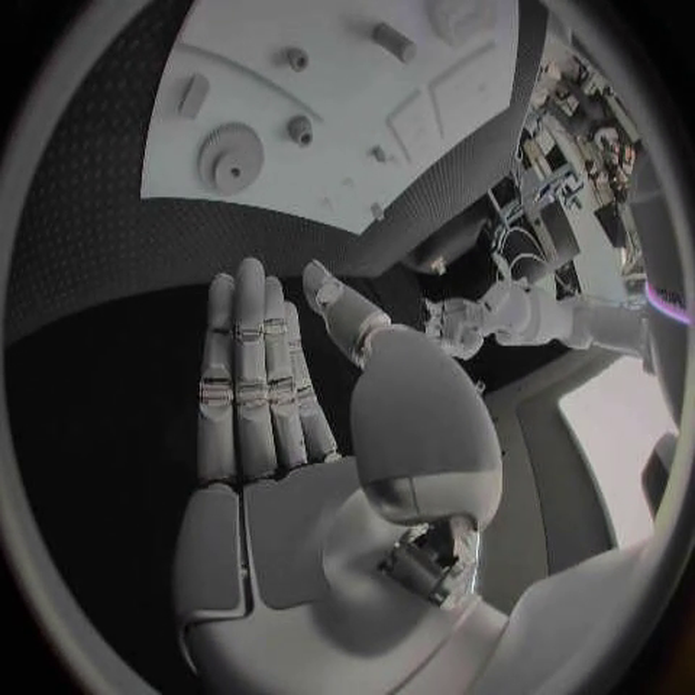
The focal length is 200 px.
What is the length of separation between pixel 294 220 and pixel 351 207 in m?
0.103

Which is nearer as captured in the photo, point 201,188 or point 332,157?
point 201,188

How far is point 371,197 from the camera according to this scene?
12.09 inches

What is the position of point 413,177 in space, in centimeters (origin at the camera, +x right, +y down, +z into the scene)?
(13.4, -25.5, 30.0)

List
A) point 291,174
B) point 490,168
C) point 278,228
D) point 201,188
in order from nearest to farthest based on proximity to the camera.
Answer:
point 201,188, point 291,174, point 278,228, point 490,168

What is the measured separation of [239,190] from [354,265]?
44.5cm

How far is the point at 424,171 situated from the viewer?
0.300 metres

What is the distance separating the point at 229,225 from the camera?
0.203 m

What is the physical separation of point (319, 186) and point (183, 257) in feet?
0.636

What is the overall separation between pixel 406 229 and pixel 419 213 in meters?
0.067

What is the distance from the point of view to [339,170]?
21.8 centimetres

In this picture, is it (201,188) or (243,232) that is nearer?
(201,188)

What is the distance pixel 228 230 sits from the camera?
0.209 meters

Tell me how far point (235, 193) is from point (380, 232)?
0.377 m

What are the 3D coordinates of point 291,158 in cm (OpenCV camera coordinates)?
(-5.4, -16.2, 16.9)

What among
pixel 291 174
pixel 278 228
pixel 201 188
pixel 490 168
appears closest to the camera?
pixel 201 188

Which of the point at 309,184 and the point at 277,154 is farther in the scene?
the point at 309,184

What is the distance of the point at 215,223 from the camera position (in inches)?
7.33

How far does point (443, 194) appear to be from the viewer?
1.377 feet

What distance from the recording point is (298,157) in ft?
0.564

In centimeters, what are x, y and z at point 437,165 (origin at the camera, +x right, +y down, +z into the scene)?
(19.0, -28.8, 29.7)

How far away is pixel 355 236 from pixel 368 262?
21.2 cm

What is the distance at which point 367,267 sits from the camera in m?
0.660
